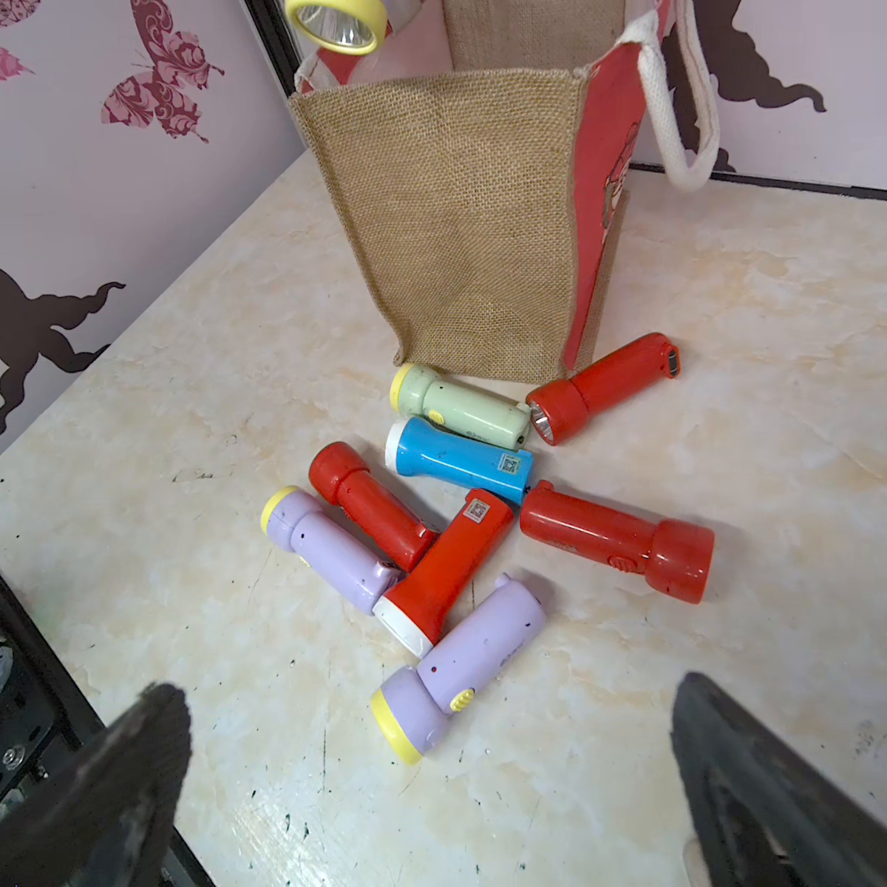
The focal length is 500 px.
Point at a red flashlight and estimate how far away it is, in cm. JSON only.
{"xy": [667, 549], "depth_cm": 31.1}
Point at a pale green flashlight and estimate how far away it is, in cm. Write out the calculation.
Location: (465, 411)
Edges: (392, 383), (527, 429)
Span in pixels = sqrt((527 - 392)^2 + (429 - 383)^2) = 143 px
Actual span ≈ 12.3 cm
Depth = focal length * actual span / span in pixels = 500 * 12.3 / 143 = 43.0 cm
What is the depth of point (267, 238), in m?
0.695
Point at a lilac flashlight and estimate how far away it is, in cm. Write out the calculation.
Location: (430, 691)
Edges: (386, 737), (530, 593)
Span in pixels = sqrt((530 - 386)^2 + (737 - 593)^2) = 204 px
Actual span ≈ 12.0 cm
Depth = focal length * actual span / span in pixels = 500 * 12.0 / 204 = 29.4 cm
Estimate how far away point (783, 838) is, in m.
0.070
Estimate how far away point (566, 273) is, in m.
0.353
